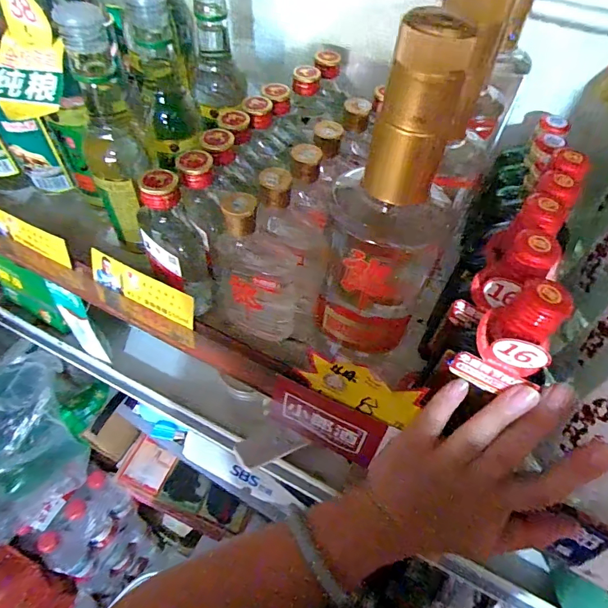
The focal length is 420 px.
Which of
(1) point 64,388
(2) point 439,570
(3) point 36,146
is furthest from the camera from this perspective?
(1) point 64,388

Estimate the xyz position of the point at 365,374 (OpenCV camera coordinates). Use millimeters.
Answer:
(44, 51, 301)

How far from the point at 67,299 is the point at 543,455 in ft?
1.80

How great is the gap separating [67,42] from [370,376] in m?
0.31

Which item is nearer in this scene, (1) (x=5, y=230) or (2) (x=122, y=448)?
(1) (x=5, y=230)

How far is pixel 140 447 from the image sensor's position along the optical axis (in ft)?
2.89

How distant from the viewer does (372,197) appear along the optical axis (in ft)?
0.72

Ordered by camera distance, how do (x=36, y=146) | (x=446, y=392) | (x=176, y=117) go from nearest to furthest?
(x=446, y=392)
(x=176, y=117)
(x=36, y=146)

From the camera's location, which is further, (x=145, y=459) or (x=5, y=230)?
(x=145, y=459)

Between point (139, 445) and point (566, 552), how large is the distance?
2.642ft

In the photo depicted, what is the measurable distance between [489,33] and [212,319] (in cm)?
29.0

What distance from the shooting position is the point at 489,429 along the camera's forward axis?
25.8 cm

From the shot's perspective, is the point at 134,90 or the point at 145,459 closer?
the point at 134,90

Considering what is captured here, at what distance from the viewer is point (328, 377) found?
319 millimetres

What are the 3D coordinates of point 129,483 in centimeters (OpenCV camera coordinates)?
(-35.7, 36.8, 86.0)

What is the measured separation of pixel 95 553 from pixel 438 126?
3.378 ft

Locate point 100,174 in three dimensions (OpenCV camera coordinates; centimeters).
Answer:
(-16.9, -10.8, 34.4)

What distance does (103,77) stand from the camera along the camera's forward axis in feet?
0.98

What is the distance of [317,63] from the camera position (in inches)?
17.50

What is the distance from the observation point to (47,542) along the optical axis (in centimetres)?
75.4

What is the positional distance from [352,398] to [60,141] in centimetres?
33.6

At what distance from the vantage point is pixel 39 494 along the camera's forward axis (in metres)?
0.77

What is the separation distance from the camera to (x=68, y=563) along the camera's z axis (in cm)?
81.4
